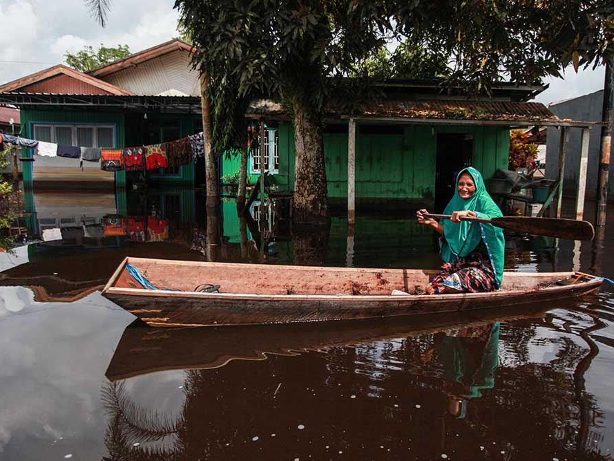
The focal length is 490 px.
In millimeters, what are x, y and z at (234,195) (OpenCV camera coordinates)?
(-2832, -1378, 19221)

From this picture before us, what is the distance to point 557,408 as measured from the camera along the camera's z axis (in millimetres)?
3352

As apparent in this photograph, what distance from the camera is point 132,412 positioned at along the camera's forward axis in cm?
335

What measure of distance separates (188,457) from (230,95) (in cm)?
1087

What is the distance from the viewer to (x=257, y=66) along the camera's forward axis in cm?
895

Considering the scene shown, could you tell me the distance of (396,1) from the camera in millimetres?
7865

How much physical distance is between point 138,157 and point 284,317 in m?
14.4

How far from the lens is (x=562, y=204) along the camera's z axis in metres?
17.1

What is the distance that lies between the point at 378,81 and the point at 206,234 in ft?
18.8

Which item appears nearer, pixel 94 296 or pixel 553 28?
pixel 94 296

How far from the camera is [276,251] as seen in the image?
8755 mm

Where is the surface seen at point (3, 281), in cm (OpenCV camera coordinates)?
(-397, 67, 652)

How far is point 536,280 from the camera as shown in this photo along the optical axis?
594 centimetres

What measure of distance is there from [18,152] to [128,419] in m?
25.7

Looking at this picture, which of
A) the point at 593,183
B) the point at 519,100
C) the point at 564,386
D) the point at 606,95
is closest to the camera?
the point at 564,386

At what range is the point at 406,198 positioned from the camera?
1486 centimetres

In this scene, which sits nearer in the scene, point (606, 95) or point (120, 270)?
point (120, 270)

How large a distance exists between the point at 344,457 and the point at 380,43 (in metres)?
8.98

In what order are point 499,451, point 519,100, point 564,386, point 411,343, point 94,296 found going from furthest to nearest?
point 519,100 > point 94,296 > point 411,343 > point 564,386 > point 499,451

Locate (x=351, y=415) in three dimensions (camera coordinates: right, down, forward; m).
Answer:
(0.30, 1.24, 3.29)

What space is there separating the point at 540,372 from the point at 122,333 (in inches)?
149

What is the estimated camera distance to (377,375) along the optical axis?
12.8ft

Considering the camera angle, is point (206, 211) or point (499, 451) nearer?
point (499, 451)
